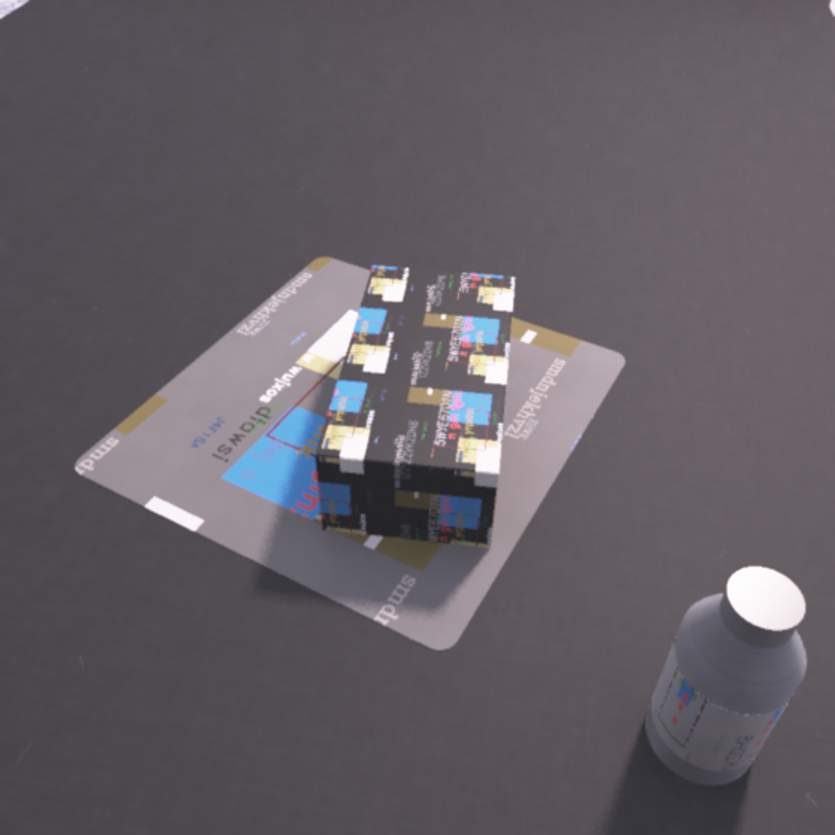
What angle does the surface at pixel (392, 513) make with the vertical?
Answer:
0°.
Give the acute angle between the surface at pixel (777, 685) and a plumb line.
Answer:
30°.
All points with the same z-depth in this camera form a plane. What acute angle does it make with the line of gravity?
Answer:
43°.
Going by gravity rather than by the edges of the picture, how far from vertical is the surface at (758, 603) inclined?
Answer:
90°.
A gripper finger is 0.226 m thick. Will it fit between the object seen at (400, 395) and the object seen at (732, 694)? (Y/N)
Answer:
N.
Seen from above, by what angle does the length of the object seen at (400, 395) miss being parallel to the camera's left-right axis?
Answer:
83°.
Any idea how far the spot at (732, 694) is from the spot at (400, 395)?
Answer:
0.241 m.
